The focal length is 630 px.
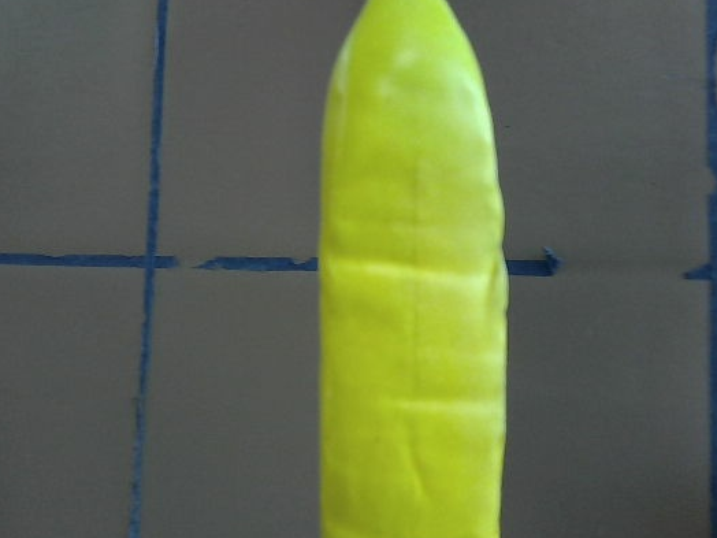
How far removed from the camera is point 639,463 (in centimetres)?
37.6

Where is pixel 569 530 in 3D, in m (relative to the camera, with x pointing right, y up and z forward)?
(0.127, -0.157, 0.385)

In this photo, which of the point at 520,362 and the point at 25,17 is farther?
the point at 25,17

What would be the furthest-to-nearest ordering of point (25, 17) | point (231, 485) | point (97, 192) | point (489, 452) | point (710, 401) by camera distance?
point (25, 17)
point (97, 192)
point (231, 485)
point (710, 401)
point (489, 452)

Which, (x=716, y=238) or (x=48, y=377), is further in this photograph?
(x=48, y=377)

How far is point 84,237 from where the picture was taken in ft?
1.72

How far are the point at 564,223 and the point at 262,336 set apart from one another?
0.733 ft

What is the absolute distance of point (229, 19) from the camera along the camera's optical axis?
49.6cm

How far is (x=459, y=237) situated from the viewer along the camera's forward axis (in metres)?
0.11

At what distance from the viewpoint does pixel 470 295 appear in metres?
0.11

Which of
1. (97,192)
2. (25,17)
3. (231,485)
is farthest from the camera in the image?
(25,17)

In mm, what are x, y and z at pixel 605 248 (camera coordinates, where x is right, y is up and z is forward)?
(151, 13, 393)

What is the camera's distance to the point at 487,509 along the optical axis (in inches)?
4.25

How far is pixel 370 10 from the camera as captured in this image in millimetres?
123

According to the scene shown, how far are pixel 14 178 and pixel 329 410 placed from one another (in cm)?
54.8

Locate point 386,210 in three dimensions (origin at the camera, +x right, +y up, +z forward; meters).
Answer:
(0.005, 0.010, 0.111)

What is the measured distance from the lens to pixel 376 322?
109 millimetres

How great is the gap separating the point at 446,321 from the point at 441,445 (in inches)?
0.81

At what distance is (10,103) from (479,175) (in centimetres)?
58.2

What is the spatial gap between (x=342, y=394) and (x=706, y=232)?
338mm

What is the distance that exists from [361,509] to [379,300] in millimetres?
35

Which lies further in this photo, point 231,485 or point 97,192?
point 97,192

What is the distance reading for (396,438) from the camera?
0.347 ft
